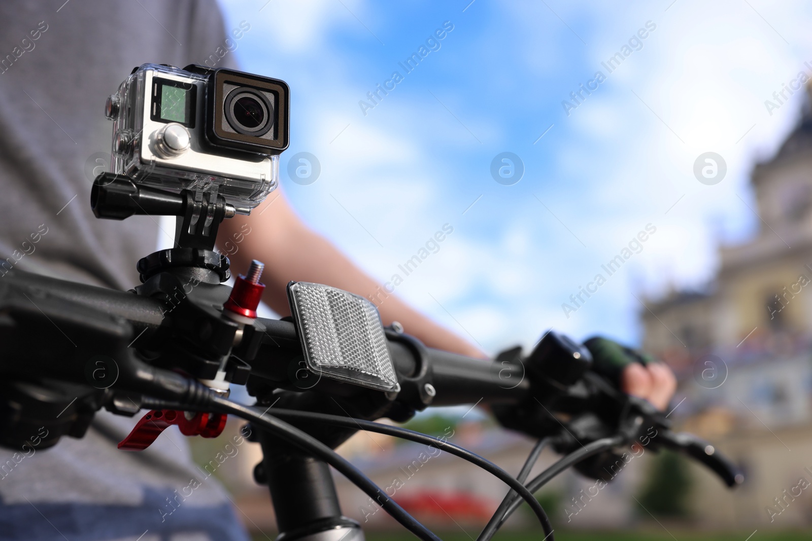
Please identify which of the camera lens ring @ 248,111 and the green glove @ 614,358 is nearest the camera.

The camera lens ring sits closer.

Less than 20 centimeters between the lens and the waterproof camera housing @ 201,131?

Nope.

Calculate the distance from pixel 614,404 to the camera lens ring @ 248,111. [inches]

Around 13.9 inches, point to point.

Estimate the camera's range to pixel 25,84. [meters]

About 0.684 meters from the camera.

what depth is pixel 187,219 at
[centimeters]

Maybe 44.1 centimeters.

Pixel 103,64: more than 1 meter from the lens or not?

Nope.

